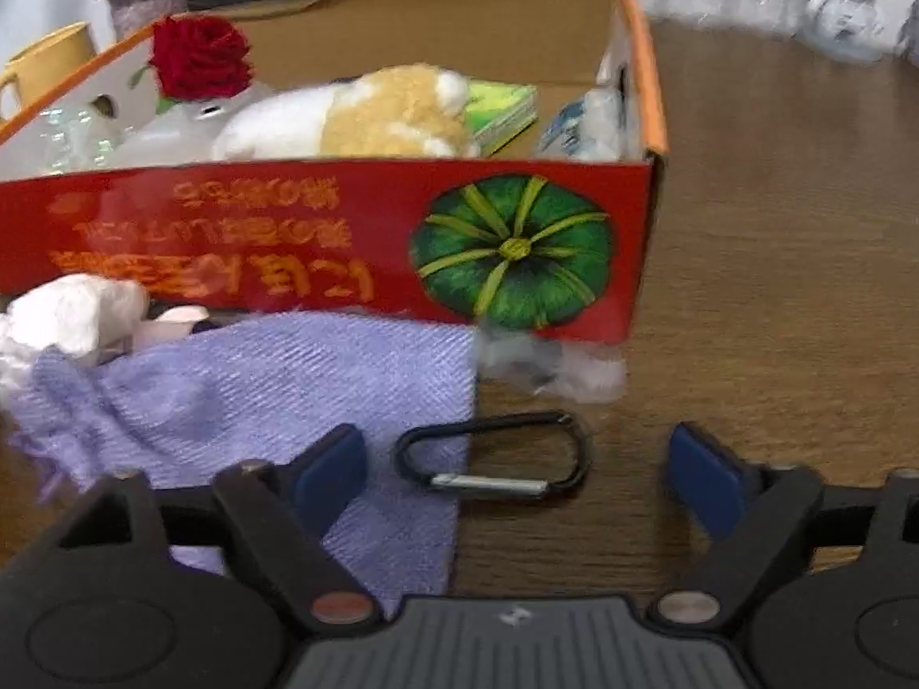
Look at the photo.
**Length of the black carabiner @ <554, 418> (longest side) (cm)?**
In real life, the black carabiner @ <554, 418> is about 5.4 centimetres long.

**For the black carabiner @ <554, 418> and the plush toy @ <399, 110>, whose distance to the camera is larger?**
As for the black carabiner @ <554, 418> and the plush toy @ <399, 110>, the farther away is the plush toy.

